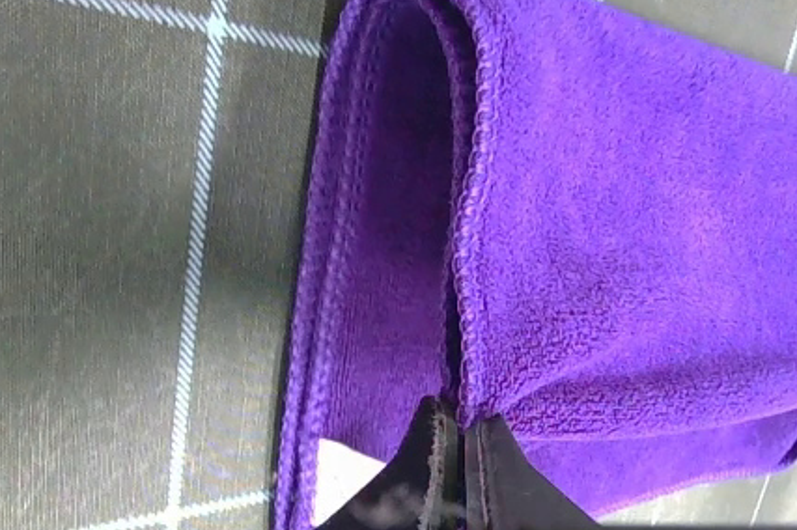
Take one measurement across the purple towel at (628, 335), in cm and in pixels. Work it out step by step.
Real size ~ 15.0 cm
Endpoints: (611, 507), (661, 28)
Apparent size = sqrt((661 - 611)**2 + (507 - 28)**2) = 482 px
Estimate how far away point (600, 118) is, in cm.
17.4
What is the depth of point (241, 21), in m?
0.143
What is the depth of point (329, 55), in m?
0.153
